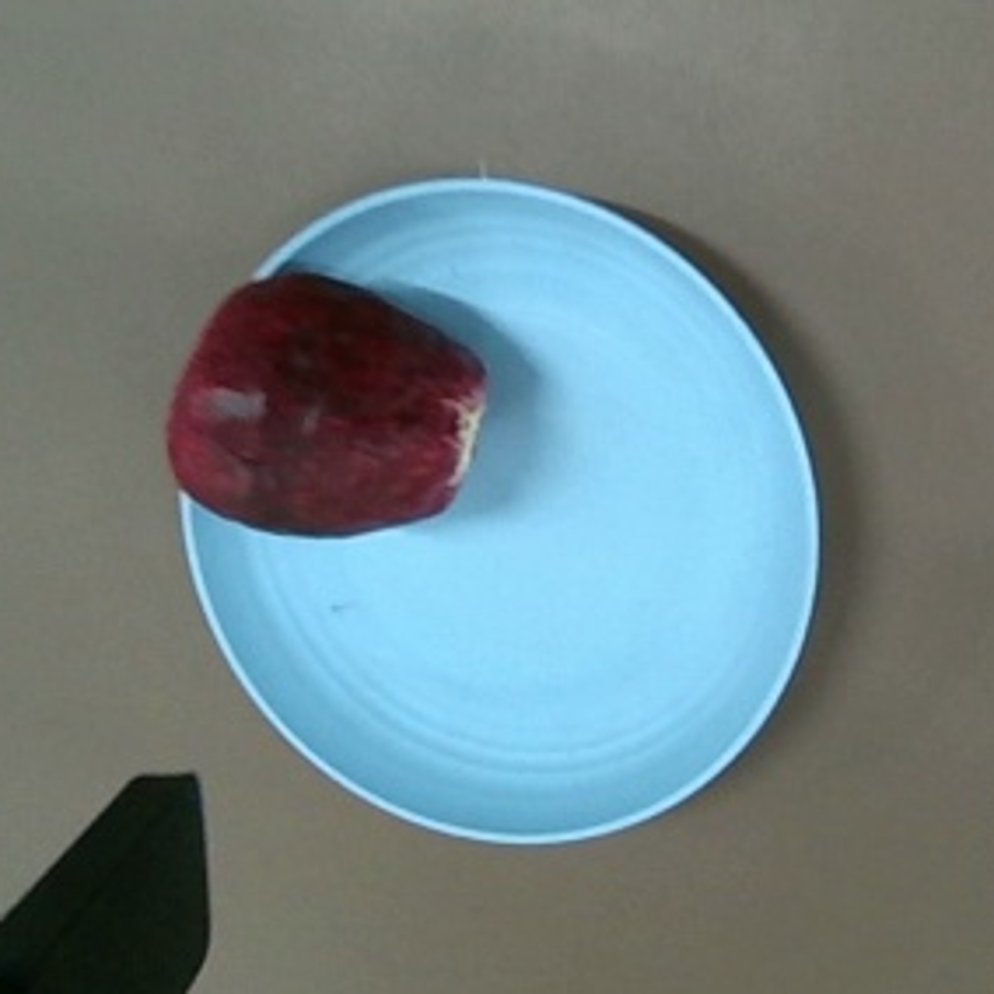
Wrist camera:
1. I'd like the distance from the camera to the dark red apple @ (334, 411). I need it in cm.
36.3 centimeters
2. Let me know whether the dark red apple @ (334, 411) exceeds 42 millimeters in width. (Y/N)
Y
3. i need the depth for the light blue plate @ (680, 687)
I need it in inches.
15.9 inches
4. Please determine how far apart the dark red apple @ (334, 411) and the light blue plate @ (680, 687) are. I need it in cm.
13.1 centimeters
